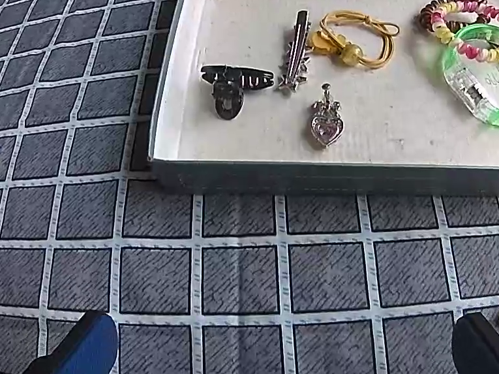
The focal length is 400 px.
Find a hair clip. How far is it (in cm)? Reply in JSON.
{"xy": [230, 83], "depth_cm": 21.8}
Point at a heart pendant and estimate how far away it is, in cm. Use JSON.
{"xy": [328, 124], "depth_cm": 22.0}
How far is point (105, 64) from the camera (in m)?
0.251
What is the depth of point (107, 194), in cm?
21.0
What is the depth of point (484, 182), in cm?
19.2
